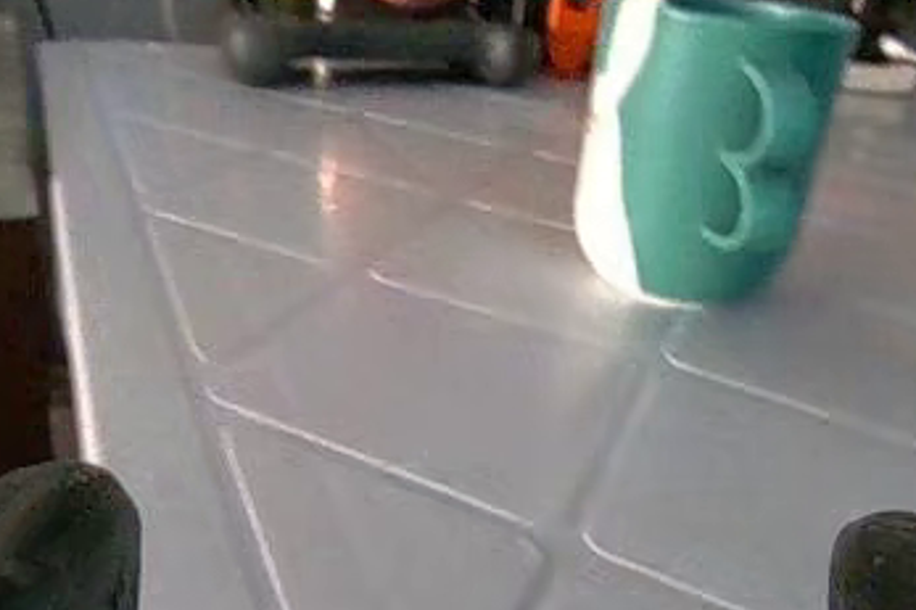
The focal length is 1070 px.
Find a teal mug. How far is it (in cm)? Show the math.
Position in the image: (714, 91)
Endpoints: (590, 124), (812, 171)
Size in pixels = √((812 - 590)² + (171 - 124)²) = 227 px
Real size ≈ 7.1 cm
Depth = focal length · real size / size in pixels = 1070 · 7.1 / 227 = 33.5 cm
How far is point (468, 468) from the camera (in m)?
0.264
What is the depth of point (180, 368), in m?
0.302
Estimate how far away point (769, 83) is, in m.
0.314
